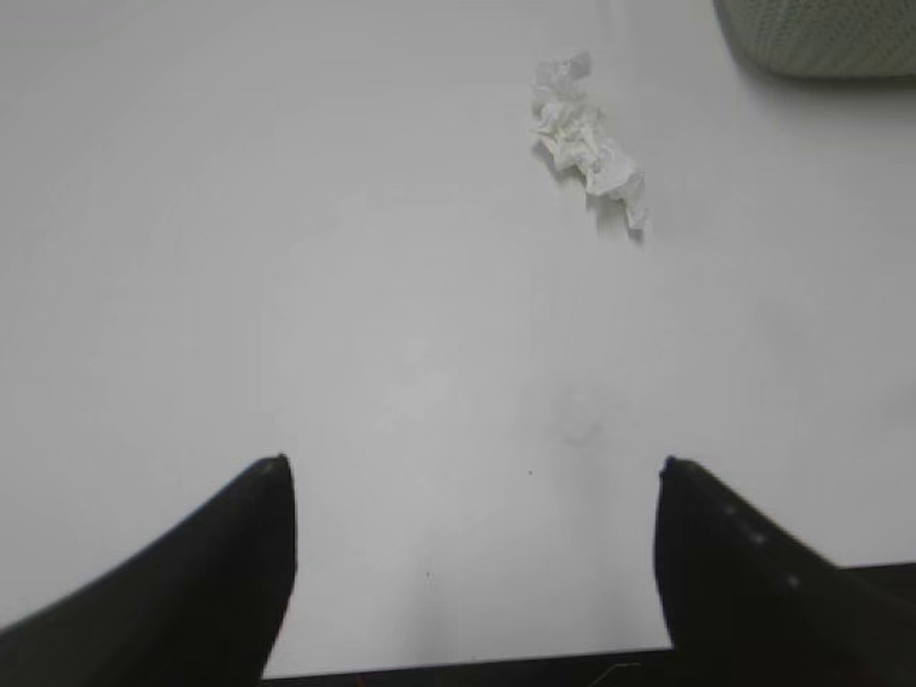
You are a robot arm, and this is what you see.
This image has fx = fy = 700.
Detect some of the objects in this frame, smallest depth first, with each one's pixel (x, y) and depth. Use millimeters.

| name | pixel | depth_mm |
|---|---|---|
| gray woven basket | [792, 37] | 323 |
| crumpled white tissue | [570, 125] | 352 |

